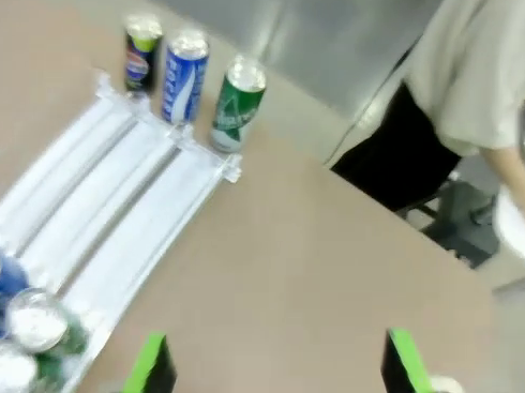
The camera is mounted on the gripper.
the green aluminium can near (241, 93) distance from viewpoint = 42 cm
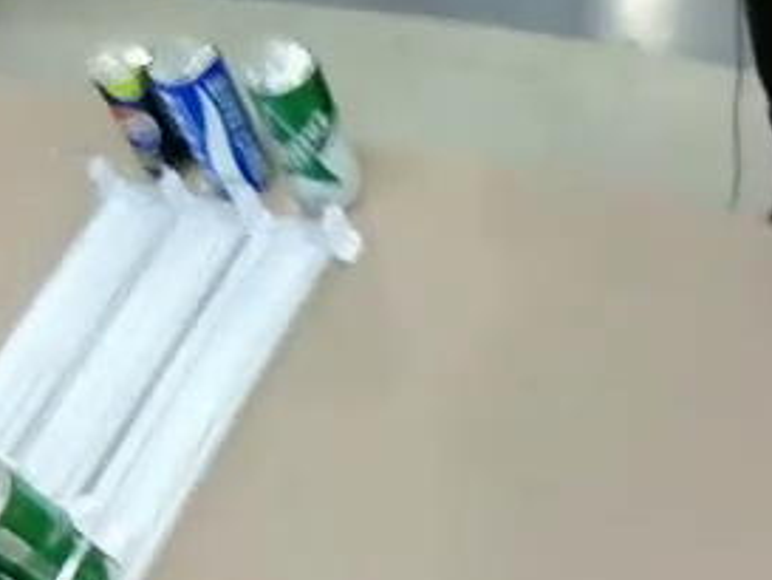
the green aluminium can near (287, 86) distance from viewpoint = 65 cm
